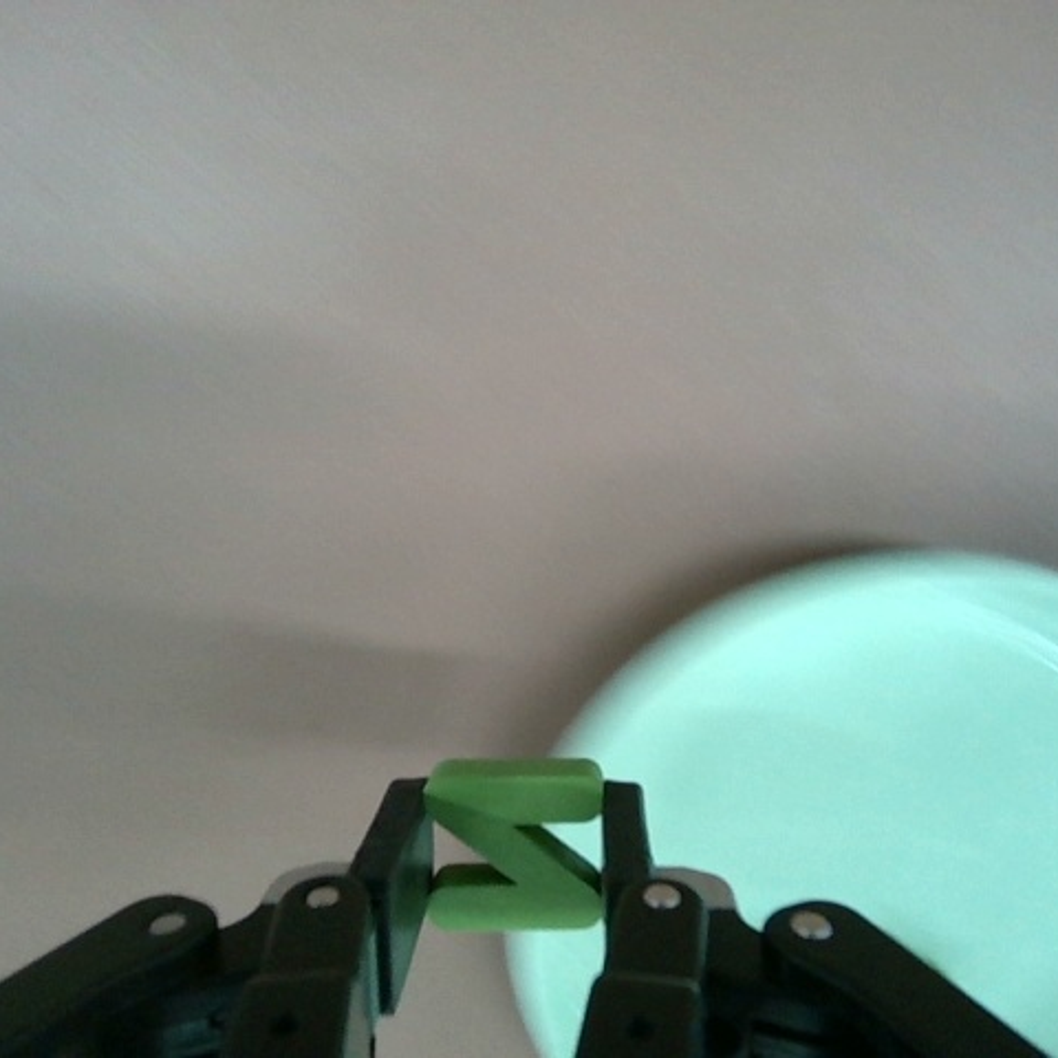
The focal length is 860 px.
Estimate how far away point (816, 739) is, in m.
0.232
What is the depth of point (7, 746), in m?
0.236
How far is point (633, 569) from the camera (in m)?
0.227
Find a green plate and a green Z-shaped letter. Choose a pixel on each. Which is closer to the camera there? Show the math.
Green plate: at (959, 748), depth ≈ 23.3 cm
Green Z-shaped letter: at (532, 882), depth ≈ 15.2 cm
Depths: 15.2 < 23.3
Answer: green Z-shaped letter
